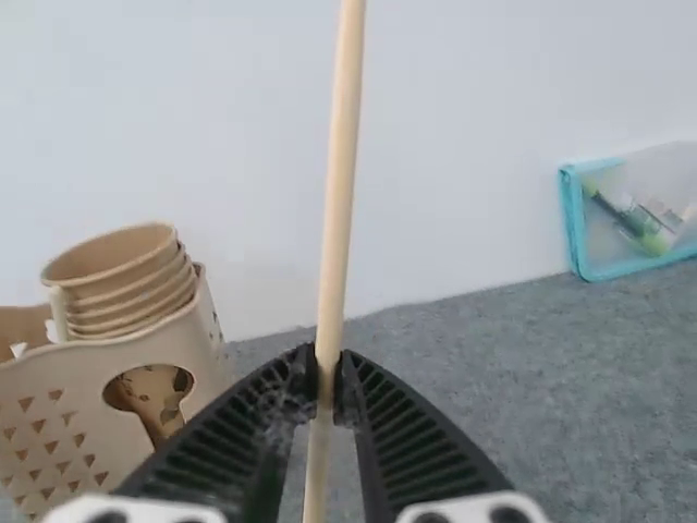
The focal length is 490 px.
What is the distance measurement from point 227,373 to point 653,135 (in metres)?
0.473

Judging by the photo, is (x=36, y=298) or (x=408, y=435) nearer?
(x=408, y=435)

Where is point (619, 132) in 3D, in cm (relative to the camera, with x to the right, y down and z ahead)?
(26.3, -13.2, 49.8)

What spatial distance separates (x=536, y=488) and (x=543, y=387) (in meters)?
0.093

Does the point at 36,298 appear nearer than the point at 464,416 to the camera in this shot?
No

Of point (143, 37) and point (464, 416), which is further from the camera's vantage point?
point (143, 37)

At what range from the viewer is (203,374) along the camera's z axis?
0.292 m

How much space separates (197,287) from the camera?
0.293 meters

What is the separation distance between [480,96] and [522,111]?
0.149 feet

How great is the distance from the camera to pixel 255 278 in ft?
1.726

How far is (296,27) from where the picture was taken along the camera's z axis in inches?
17.26

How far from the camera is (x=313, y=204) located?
50.0 centimetres

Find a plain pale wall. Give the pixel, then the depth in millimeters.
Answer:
(490, 88), 471 millimeters

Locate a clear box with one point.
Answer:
(633, 213)

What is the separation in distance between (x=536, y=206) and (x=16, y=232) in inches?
20.73

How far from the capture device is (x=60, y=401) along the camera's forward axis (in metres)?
0.275

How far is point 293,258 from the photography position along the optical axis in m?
0.521

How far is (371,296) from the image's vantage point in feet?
1.783

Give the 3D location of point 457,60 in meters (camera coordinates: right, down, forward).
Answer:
(0.092, -0.189, 0.459)
